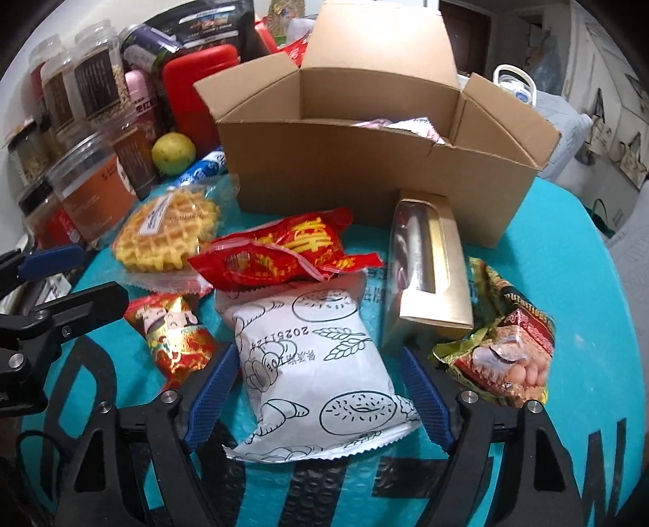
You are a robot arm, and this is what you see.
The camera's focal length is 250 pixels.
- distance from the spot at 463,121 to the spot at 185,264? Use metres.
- Around 0.361 m.
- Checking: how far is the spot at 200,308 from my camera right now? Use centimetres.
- I'd say 15.0 cm.
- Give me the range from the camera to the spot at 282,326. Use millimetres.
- Close to 97 mm.
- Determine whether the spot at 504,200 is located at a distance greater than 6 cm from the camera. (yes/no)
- Yes
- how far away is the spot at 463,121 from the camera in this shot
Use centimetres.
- That's 24.8 cm.
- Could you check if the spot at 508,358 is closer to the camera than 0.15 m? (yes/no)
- Yes
